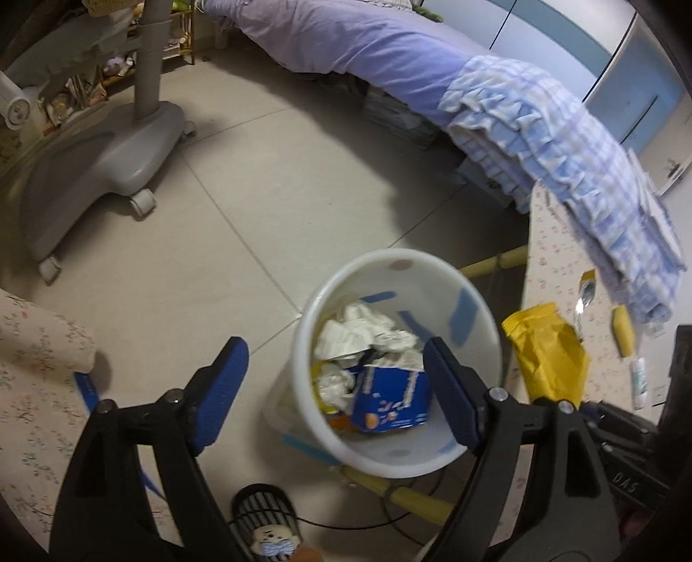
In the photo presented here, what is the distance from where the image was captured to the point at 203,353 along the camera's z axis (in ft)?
1.384

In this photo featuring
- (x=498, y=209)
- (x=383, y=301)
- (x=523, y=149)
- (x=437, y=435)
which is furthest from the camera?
(x=498, y=209)

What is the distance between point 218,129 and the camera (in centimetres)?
67.5

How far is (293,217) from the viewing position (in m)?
0.587

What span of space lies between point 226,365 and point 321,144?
75.6 centimetres

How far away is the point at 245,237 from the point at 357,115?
0.636 m

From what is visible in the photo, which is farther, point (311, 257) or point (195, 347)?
point (311, 257)

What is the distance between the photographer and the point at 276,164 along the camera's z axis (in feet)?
2.130

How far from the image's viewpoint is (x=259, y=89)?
32.13 inches

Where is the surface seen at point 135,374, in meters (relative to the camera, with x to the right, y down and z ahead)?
(-0.376, 0.192, 0.367)

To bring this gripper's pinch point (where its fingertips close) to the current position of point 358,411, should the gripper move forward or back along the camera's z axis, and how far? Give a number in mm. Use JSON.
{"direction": "forward", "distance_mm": 70}

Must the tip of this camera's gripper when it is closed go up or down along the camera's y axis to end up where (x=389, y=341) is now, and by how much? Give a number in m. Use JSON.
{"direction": "down", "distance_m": 0.030}

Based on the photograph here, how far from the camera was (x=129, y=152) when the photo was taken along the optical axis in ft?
1.451

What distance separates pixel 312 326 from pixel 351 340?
0.177 ft

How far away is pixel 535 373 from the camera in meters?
0.131

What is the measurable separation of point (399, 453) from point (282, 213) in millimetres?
525

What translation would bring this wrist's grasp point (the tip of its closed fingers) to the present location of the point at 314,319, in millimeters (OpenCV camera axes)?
(-14, -3, 46)

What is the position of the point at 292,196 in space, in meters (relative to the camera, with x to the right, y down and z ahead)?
(-0.103, -0.181, 0.613)

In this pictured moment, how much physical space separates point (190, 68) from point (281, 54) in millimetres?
582

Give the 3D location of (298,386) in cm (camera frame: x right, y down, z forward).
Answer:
(-2.3, 7.2, 15.6)

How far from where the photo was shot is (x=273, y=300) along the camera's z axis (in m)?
0.496

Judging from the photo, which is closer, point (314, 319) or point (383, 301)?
point (314, 319)

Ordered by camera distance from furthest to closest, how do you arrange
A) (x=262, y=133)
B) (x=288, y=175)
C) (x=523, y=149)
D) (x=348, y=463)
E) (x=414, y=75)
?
(x=262, y=133), (x=288, y=175), (x=414, y=75), (x=523, y=149), (x=348, y=463)

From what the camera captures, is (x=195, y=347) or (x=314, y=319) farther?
(x=195, y=347)

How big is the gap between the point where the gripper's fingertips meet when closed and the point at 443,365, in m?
0.058

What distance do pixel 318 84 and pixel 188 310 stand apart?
3.217 feet

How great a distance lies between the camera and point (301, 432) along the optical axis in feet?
0.985
